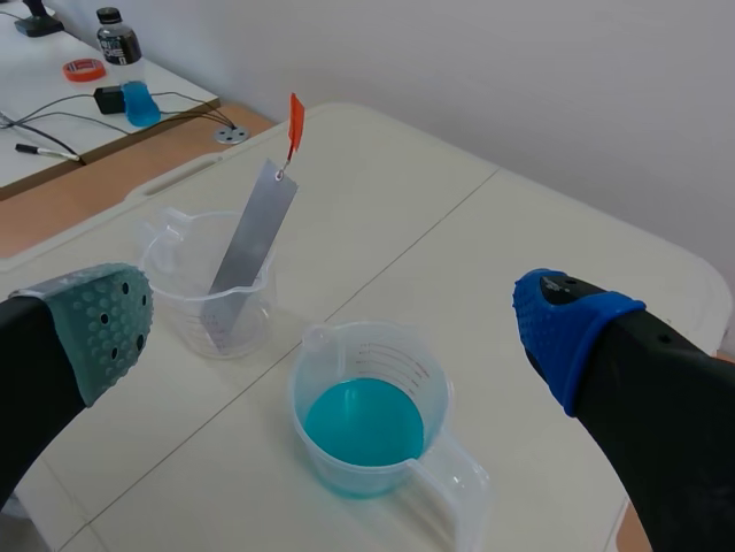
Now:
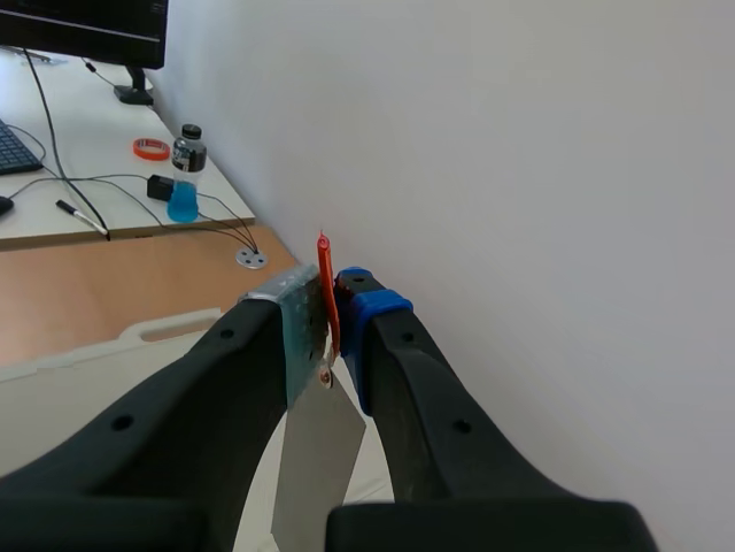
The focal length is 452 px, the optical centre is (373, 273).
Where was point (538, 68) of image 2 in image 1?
out of view
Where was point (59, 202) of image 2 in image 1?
[18, 147]
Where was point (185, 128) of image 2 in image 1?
[100, 13]
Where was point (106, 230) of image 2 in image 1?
[77, 156]
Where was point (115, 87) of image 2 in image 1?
[17, 22]
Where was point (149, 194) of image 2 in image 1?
[103, 111]
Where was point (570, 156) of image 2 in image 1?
out of view
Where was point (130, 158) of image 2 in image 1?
[67, 84]
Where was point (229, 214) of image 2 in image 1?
[192, 102]
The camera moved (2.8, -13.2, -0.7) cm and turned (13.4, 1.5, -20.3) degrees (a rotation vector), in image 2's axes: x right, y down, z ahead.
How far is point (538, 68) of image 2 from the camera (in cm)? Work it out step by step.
In image 1: out of view, so can't triangulate
Depth ~ 58.7 cm
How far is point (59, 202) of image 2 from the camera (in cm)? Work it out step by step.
In image 1: (18, 147)
Lens distortion: too large to triangulate
Depth ~ 93.5 cm
